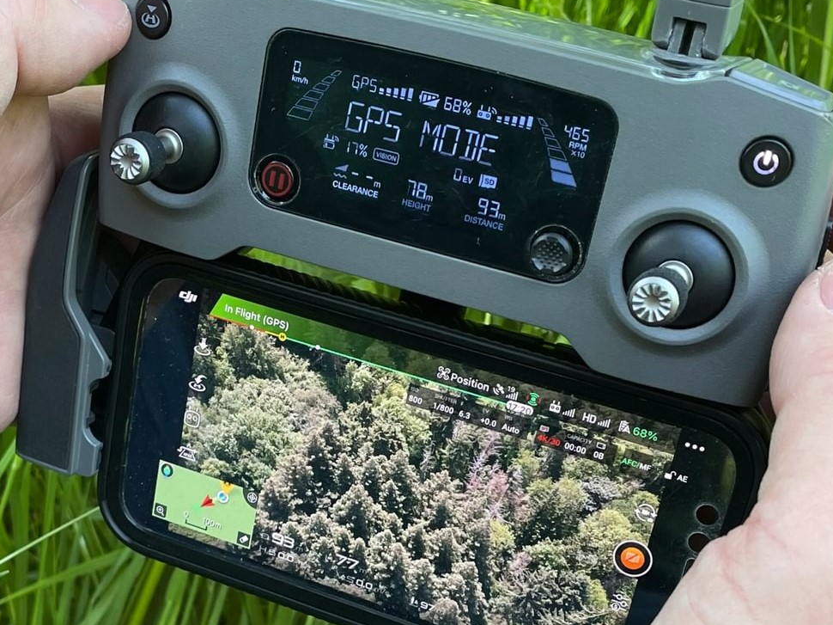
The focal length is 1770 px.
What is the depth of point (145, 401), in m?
0.436
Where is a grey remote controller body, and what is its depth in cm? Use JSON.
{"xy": [524, 157], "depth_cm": 37.3}
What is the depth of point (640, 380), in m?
0.375
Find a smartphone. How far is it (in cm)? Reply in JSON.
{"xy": [410, 475], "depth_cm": 40.8}
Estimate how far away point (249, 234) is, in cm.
40.6
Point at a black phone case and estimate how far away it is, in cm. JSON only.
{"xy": [445, 345], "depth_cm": 39.8}
